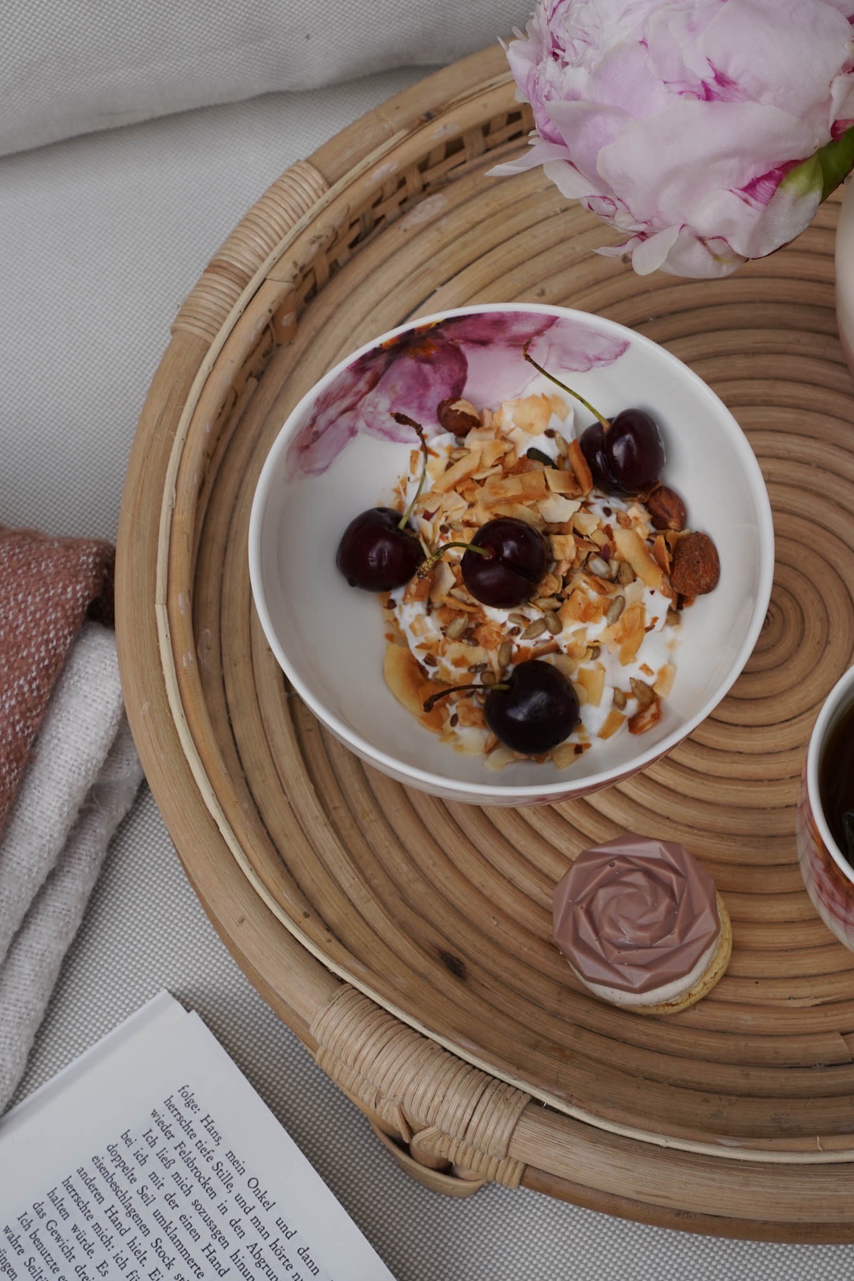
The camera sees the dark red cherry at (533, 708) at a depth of 46.7 centimeters.
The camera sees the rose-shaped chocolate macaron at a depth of 48.2 centimeters.
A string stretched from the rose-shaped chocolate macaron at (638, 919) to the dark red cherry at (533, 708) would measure 7.1 centimeters.
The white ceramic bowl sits 51.6 centimeters from the camera.
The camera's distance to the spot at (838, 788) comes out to 45.6 centimeters.
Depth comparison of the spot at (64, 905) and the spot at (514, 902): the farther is the spot at (64, 905).
